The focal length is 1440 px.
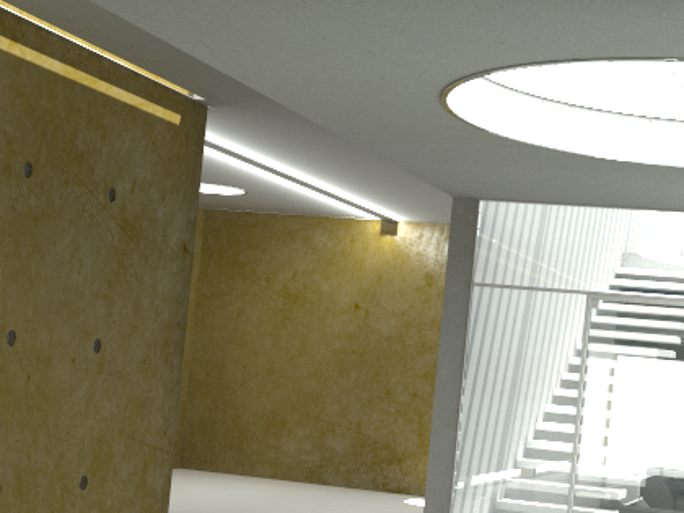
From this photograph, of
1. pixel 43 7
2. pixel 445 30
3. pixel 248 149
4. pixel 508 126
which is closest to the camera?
pixel 445 30

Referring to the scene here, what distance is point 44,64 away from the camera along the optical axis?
889cm

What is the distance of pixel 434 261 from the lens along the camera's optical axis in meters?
17.4

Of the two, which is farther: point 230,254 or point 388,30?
point 230,254

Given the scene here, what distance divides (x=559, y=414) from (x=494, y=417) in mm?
452

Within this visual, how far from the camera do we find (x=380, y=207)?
54.0ft

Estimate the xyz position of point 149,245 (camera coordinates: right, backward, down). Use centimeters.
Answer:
(-133, -1023, -7)

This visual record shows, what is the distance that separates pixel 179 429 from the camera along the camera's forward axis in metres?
18.2

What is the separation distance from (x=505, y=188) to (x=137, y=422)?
3.10 meters

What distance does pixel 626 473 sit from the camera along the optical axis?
30.6 feet

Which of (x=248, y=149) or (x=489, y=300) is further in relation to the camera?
(x=248, y=149)

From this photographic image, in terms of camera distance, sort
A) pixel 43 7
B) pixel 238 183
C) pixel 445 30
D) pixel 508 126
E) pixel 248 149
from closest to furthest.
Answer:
1. pixel 445 30
2. pixel 508 126
3. pixel 43 7
4. pixel 248 149
5. pixel 238 183

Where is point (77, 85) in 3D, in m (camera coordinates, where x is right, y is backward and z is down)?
(-1.63, -9.24, -1.05)

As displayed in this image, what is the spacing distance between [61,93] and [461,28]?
4.44 m

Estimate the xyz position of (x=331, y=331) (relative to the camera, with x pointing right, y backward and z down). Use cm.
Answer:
(-13, -1780, 92)

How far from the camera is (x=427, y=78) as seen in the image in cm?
612

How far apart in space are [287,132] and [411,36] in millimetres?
6452

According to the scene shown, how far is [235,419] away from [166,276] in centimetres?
785

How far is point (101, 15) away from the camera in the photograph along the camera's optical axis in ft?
27.4

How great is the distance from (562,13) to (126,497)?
6265mm

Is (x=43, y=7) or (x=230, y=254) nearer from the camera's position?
(x=43, y=7)

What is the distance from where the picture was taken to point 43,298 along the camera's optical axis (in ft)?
29.5

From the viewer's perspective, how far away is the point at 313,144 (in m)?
12.3
